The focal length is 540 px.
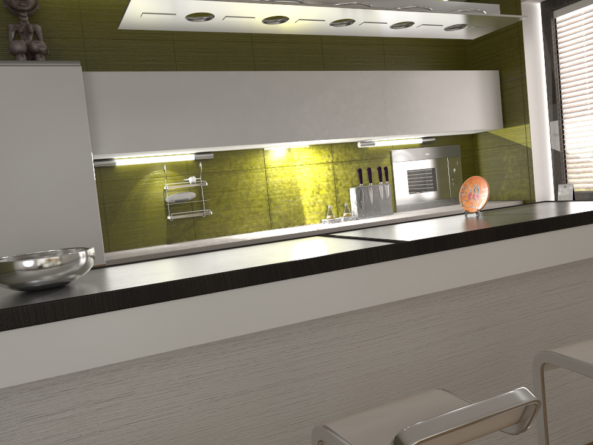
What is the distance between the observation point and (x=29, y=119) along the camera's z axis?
2.56 m

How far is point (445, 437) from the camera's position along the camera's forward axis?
118cm

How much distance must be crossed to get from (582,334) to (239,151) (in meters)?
2.20

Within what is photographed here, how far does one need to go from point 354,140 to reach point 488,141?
1201mm

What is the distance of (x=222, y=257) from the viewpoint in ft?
6.49

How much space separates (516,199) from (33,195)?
3.26 metres

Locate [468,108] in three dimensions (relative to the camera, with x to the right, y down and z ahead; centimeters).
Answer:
(125, -82, 392)

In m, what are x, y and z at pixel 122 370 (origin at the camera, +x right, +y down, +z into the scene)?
(-0.54, 0.46, 1.67)

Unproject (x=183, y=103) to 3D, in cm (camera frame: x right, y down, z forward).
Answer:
(-63, -67, 302)

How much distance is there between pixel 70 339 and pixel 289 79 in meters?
2.29

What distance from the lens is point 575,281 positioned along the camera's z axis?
255 cm

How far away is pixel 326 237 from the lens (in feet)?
7.71

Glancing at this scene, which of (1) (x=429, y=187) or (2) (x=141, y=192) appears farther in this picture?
(1) (x=429, y=187)

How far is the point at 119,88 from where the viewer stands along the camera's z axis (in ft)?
9.40

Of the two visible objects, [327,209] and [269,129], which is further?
[327,209]

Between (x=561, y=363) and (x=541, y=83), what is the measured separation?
277 cm

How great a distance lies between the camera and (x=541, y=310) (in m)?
2.46

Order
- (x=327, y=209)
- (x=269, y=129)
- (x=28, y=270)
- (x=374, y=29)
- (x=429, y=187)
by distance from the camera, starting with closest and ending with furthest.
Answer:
(x=28, y=270) → (x=374, y=29) → (x=269, y=129) → (x=327, y=209) → (x=429, y=187)

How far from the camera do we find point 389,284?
1846 mm

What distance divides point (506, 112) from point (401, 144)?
81 centimetres

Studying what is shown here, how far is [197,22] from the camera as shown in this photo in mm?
1940

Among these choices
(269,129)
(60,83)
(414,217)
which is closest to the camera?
(60,83)

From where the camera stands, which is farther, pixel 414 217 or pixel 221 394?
pixel 414 217
